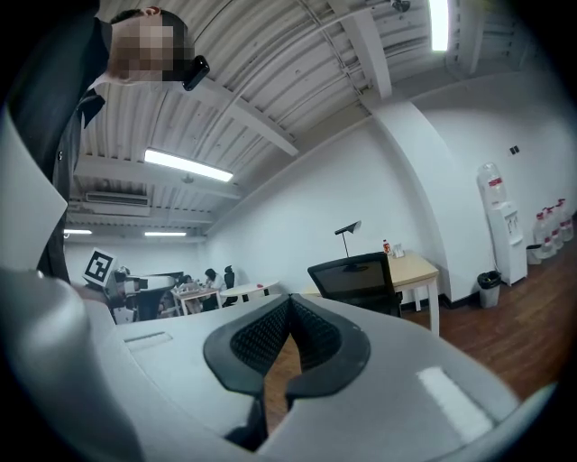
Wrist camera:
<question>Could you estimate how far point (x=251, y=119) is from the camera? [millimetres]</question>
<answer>1384 millimetres from the camera.</answer>
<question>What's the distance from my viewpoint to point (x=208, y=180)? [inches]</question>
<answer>102.5 inches, roughly.</answer>
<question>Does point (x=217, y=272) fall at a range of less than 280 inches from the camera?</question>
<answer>yep</answer>
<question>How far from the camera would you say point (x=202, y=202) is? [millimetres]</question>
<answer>Maybe 3450 millimetres.</answer>
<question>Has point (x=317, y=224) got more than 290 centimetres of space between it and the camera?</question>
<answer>nope</answer>
